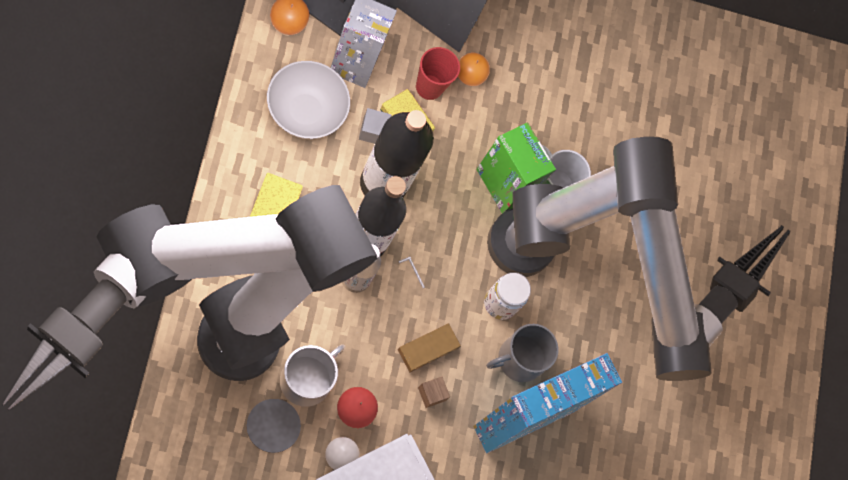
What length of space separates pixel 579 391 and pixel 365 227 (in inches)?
17.55

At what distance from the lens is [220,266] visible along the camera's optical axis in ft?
6.77

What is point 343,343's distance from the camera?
2.47m

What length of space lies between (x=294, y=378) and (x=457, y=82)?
64.2 cm

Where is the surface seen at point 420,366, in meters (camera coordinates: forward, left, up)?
(2.464, 0.006, -0.218)

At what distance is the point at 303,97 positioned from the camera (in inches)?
101.65

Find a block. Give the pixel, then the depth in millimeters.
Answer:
[434,392], 2433 millimeters

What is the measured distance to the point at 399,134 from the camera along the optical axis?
7.570 feet

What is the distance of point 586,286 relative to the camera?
8.484ft

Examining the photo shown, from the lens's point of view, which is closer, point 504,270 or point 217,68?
point 504,270

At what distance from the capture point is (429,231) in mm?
2558

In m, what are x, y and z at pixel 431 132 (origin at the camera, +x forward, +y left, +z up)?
(2.350, -0.012, 0.177)

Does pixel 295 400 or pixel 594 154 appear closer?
pixel 295 400

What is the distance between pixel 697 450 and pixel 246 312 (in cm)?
86.9

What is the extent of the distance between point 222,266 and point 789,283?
3.767ft

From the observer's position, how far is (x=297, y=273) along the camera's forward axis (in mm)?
2061

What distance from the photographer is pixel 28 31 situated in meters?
3.36

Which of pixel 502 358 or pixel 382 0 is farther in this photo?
pixel 382 0
